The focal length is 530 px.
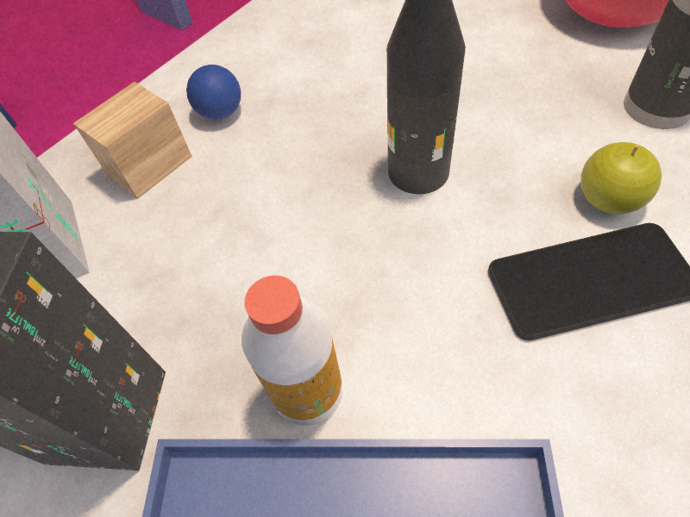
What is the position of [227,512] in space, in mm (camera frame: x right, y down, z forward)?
(-80, 173, 364)

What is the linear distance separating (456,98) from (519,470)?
28.3cm

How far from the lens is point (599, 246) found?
0.451 meters

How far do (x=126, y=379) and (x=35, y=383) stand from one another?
93 mm

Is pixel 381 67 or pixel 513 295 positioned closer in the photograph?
pixel 513 295

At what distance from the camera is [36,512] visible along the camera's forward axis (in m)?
0.376

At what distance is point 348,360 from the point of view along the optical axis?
0.421 m

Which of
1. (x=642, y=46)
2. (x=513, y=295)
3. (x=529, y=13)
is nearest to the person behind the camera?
(x=513, y=295)

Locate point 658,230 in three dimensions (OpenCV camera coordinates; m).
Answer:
(0.268, -0.024, 0.456)

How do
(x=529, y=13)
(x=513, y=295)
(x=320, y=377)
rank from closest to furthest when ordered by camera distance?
(x=320, y=377)
(x=513, y=295)
(x=529, y=13)

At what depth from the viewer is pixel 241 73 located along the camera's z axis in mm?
628

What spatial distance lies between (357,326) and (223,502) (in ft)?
0.533

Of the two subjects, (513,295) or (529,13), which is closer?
(513,295)

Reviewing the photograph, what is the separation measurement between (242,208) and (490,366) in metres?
0.270

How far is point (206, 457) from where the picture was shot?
38.5 cm

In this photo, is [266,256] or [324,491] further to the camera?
[266,256]

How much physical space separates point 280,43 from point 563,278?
0.439 m

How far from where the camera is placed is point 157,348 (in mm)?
439

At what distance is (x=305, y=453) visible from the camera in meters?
0.381

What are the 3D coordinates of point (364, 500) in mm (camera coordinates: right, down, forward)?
(13, 164, 361)

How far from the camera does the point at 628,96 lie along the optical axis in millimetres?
541

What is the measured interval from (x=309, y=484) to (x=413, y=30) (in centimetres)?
32.7

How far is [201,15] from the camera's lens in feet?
7.613
